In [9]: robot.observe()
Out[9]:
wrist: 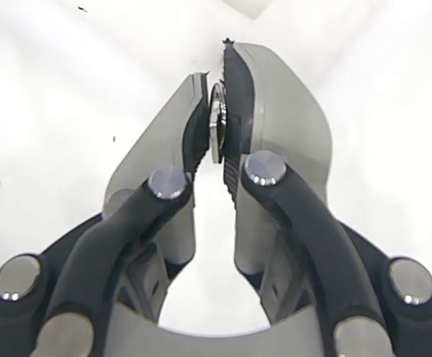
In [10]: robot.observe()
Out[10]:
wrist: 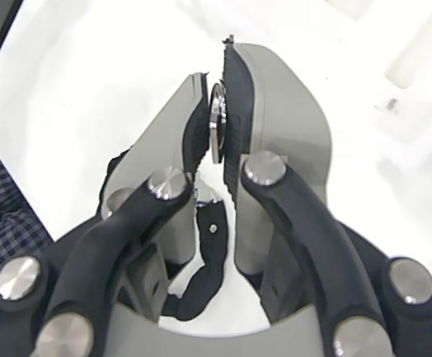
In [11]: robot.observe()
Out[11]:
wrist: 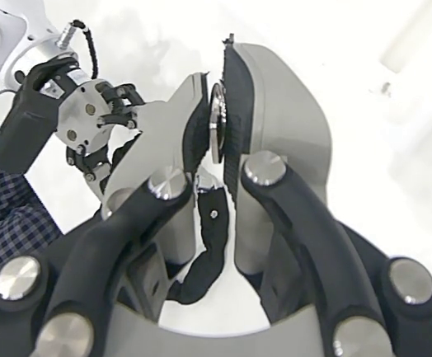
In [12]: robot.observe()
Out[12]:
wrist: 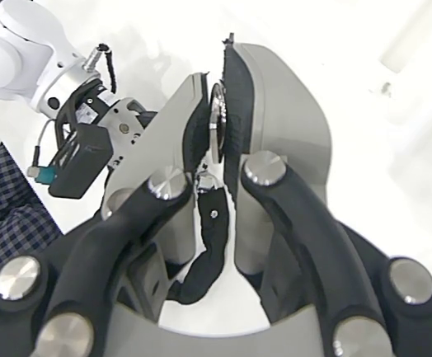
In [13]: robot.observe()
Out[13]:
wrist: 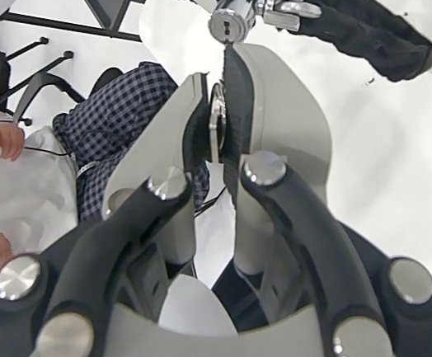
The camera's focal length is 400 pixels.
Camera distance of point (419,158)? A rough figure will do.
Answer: Roughly 416 millimeters
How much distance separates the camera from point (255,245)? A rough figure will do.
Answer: Roughly 89 millimeters
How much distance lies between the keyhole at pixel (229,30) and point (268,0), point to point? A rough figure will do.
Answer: Roughly 24 millimeters
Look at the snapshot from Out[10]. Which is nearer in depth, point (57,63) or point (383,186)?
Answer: Point (383,186)
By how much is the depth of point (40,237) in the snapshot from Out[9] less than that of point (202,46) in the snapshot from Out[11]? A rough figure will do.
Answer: 217 millimeters
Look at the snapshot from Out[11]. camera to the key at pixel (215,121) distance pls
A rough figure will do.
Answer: Roughly 109 millimeters
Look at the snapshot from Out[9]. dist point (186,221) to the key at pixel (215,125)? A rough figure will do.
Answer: Roughly 35 millimeters
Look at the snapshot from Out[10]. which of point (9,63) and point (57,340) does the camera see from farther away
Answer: Point (9,63)
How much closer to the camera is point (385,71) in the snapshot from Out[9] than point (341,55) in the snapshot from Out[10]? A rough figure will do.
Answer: 166 millimeters
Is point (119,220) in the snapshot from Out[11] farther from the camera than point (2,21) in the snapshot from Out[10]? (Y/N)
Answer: N
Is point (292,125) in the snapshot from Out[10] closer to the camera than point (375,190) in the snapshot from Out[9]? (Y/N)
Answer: Y
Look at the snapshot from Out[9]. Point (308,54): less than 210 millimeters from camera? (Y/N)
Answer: Y
